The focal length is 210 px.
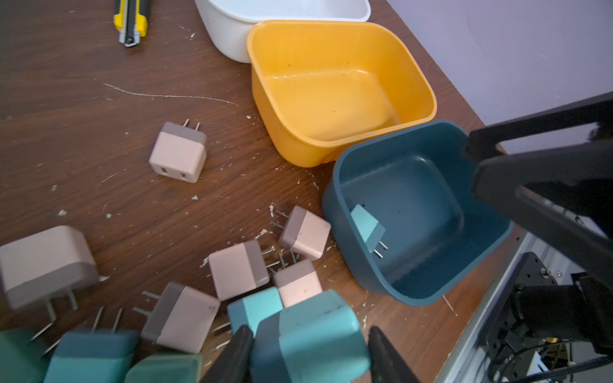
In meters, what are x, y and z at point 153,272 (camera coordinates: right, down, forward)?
(-0.139, 0.054, 0.194)

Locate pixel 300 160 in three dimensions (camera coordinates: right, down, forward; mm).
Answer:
(-7, -53, 257)

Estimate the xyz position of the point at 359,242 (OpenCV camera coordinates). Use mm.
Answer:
(48, 30, 197)

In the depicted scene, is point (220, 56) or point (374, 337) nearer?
point (374, 337)

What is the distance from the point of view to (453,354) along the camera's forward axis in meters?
0.265

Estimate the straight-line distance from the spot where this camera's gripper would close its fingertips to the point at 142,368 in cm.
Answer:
12.8

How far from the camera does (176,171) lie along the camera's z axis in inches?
8.33

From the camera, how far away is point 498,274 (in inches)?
13.08

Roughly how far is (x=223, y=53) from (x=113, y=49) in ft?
0.391

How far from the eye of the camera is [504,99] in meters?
0.445

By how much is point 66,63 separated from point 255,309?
0.310 meters

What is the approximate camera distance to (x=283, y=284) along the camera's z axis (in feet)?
0.656

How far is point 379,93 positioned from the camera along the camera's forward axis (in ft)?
1.205

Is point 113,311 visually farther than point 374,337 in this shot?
Yes

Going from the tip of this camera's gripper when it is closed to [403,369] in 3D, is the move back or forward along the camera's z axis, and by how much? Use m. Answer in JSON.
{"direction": "back", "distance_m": 0.028}

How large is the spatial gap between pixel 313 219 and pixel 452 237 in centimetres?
22.0

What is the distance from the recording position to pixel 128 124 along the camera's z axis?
0.227m

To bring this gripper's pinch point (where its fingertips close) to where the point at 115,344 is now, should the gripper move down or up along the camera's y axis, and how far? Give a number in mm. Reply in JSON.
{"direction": "down", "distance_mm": 39}

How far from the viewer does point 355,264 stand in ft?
0.747

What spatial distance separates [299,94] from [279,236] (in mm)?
195

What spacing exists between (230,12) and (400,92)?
259mm

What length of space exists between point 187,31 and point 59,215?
0.834 ft

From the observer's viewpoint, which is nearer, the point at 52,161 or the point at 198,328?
the point at 198,328

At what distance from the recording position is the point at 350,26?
297 mm

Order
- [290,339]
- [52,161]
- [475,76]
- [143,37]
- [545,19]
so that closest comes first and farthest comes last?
[290,339]
[52,161]
[143,37]
[545,19]
[475,76]

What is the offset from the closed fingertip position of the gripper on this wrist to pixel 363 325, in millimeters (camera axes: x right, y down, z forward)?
(63, 71, 144)

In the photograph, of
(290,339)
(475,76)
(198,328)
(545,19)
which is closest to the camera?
(290,339)
